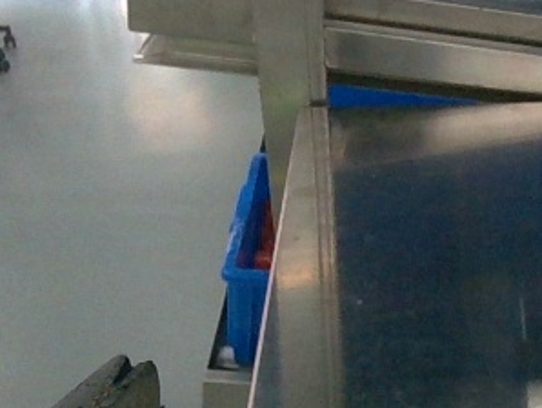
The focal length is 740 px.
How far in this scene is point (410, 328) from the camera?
0.422 m

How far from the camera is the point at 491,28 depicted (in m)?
0.724

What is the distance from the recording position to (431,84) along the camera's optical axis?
0.733 meters

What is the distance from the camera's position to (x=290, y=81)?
28.10 inches

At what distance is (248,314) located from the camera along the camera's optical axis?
1.004m

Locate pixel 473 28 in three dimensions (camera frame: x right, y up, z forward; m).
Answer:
(0.207, 0.182, 0.726)

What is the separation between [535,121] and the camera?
663 mm

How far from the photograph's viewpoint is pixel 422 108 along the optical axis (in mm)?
707

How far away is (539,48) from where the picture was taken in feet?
2.340

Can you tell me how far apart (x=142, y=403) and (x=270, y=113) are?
639 millimetres

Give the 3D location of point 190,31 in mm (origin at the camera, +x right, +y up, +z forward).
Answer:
(-78, 172, 746)

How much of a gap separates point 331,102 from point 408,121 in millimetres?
109

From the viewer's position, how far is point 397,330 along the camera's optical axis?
421mm

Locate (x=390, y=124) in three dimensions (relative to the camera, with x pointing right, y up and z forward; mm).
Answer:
(112, 76, 681)
